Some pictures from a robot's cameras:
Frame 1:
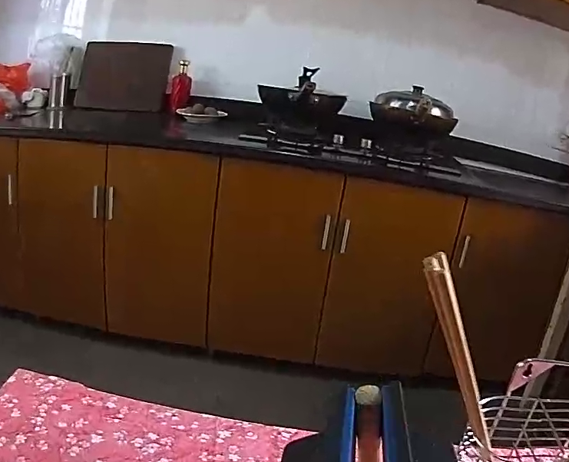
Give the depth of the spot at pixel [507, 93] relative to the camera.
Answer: 1.77 m
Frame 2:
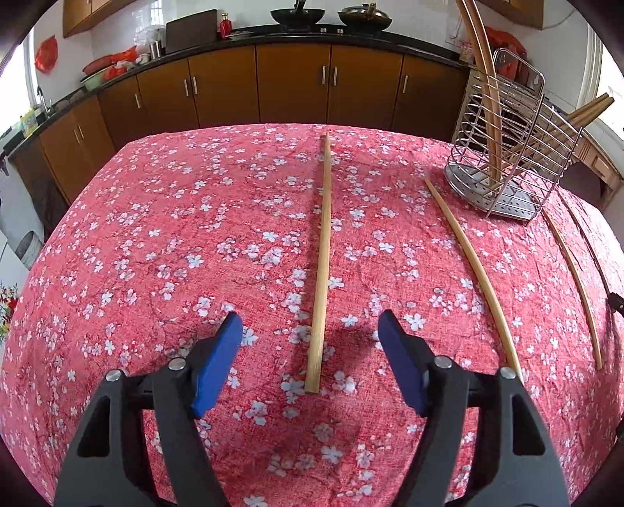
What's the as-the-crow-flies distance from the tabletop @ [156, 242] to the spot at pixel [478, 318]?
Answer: 0.23 m
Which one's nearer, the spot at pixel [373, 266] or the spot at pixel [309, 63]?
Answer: The spot at pixel [373, 266]
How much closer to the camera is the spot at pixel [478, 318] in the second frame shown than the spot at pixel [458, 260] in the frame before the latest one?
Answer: 1.29 m
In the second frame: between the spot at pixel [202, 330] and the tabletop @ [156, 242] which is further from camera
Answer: The tabletop @ [156, 242]
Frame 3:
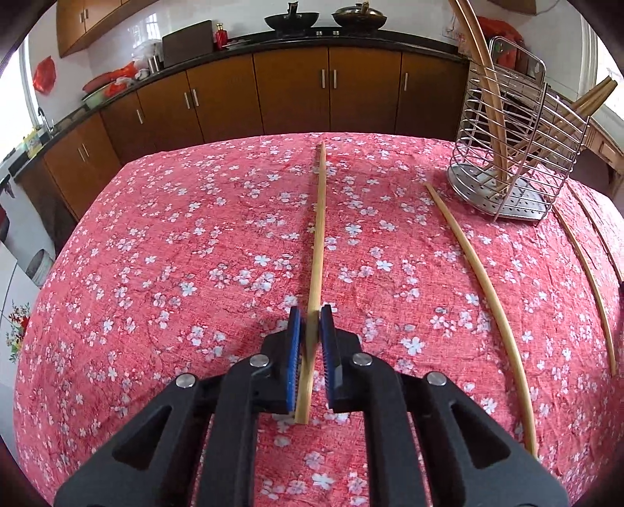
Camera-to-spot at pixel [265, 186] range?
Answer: 0.21 m
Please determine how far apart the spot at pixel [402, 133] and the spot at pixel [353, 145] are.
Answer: 1.21 m
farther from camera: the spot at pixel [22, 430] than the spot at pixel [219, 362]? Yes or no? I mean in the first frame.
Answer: No
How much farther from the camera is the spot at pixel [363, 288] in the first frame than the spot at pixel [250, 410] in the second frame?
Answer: 1.38 m
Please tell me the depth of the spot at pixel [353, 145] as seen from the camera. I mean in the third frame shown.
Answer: 0.26 m
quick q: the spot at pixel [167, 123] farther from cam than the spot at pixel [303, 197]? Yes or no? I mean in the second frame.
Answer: Yes
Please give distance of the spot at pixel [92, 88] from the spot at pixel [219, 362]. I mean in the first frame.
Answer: 1.24 m
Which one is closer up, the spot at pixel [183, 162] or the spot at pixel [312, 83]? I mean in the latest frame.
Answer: The spot at pixel [183, 162]
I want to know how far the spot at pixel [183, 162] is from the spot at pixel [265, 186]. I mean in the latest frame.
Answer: 0.14 m
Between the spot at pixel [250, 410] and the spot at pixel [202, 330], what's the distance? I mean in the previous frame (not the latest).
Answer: 0.05 m
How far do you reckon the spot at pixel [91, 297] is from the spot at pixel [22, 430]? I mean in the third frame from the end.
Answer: 1.27 m
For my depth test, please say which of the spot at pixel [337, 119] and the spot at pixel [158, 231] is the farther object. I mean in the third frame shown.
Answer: The spot at pixel [337, 119]
